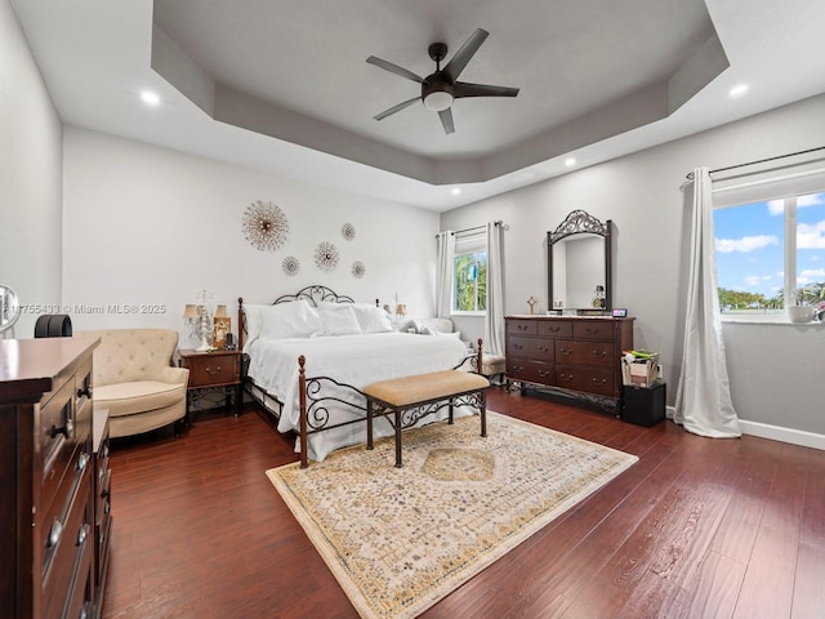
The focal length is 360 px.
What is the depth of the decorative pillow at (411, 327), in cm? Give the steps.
Edges: (399, 329), (424, 332)
Real span: about 34.7 cm
Apparent span = sqrt((424 - 399)^2 + (332 - 329)^2) = 25 px
Depth = focal length * real span / apparent span = 360 * 34.7 / 25 = 499.7 cm
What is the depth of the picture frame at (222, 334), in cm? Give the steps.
Edges: (222, 316), (222, 349)
Real span: about 34.9 cm
Apparent span = 349 - 316 = 33 px
Depth = focal length * real span / apparent span = 360 * 34.9 / 33 = 380.7 cm
